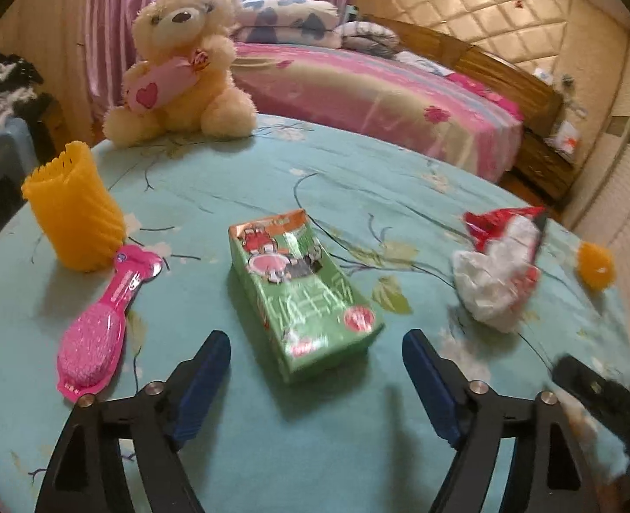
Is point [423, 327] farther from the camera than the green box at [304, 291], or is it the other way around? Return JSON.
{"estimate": "point [423, 327]"}

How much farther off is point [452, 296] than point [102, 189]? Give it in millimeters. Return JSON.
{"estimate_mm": 39}

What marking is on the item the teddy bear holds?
It has a heart on it.

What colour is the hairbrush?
Bright pink

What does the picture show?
A robot gripper reaches over a cloth-covered surface with a small carton, a hairbrush, a teddy bear and a crumpled packet, with a bed behind.

